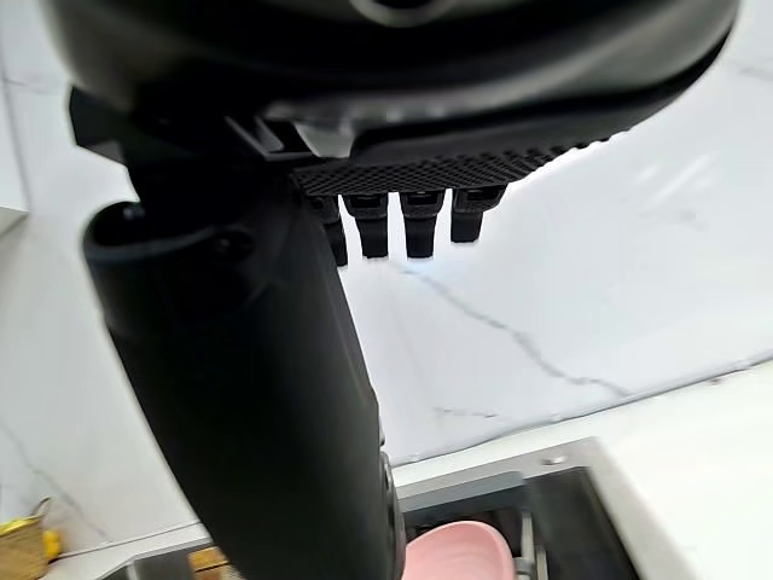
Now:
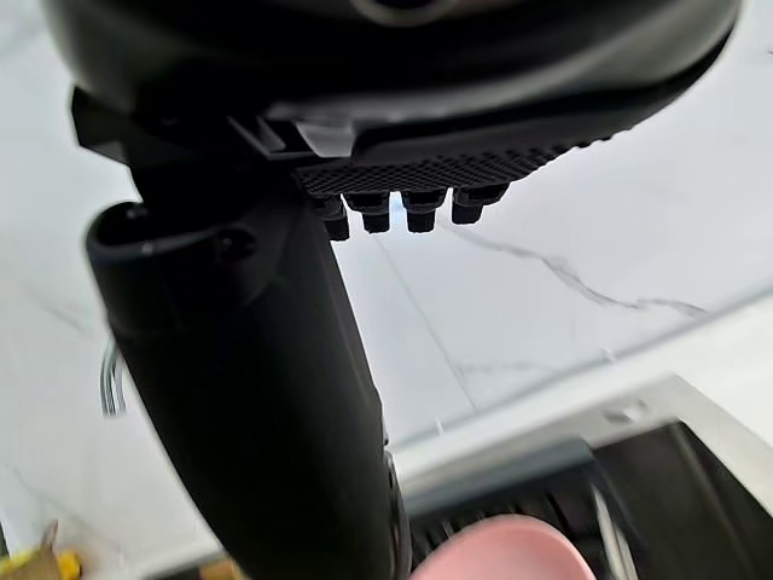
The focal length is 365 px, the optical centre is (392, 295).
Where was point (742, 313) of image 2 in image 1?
[656, 400]
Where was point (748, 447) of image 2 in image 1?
[625, 491]
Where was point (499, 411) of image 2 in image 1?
[464, 450]
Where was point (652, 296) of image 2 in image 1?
[591, 376]
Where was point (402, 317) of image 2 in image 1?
[398, 360]
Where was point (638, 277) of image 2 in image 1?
[582, 359]
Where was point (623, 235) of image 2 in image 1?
[574, 325]
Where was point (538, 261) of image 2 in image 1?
[509, 334]
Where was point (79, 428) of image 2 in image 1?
[95, 413]
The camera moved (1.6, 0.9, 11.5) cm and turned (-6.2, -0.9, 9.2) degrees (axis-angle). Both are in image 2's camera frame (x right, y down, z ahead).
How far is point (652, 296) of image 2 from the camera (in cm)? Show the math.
Same point in image 1: (591, 376)
Lens distortion: small
Corrected for the turn = (591, 376) rotated by (6.2, 0.9, -9.2) degrees = (603, 303)
Parallax in x = 603 − 652 = -49 px
Pixels from centre = 603 − 392 = 211 px
Depth = (focal length × move right − pixels from centre × move ahead) ÷ parallax = (365 × 1.6 − 211 × 11.5) ÷ (-49) = (584 − 2426.5) ÷ (-49) = -1842.5 ÷ (-49) = 37.6 cm
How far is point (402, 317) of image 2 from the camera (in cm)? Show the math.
Same point in image 1: (398, 360)
Lens distortion: small
Corrected for the turn = (398, 360) rotated by (6.2, 0.9, -9.2) degrees = (411, 318)
Parallax in x = 411 − 402 = 9 px, too small to triangulate
Estimated depth ≈ 45.7 cm
